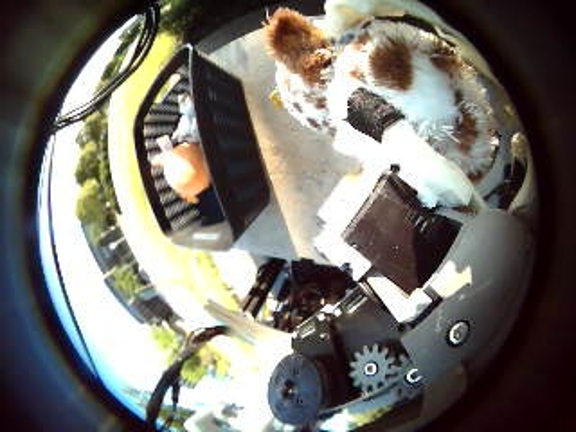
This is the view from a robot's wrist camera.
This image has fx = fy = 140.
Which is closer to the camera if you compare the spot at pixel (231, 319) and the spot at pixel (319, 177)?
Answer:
spot at pixel (319, 177)
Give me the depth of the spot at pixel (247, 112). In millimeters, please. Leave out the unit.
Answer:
230
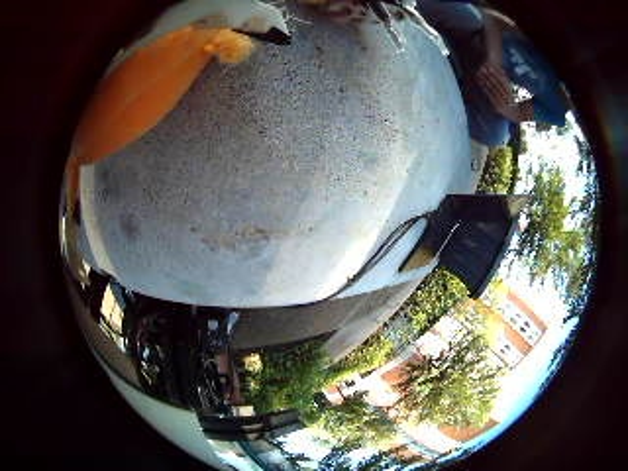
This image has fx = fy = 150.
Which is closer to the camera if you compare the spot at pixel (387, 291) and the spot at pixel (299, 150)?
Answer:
spot at pixel (299, 150)
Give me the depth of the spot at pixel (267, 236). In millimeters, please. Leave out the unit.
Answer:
139
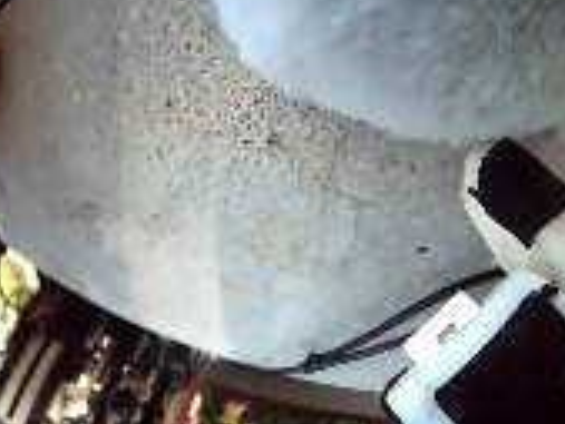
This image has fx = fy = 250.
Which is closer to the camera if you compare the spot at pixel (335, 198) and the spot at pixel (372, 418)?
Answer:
spot at pixel (335, 198)
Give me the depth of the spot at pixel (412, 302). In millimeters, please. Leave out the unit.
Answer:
134
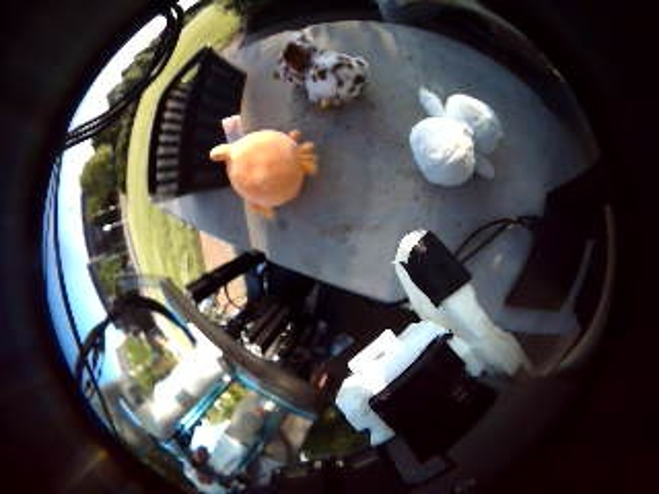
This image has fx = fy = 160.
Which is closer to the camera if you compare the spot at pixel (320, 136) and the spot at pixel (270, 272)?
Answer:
spot at pixel (320, 136)
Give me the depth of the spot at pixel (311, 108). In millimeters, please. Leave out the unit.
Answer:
222
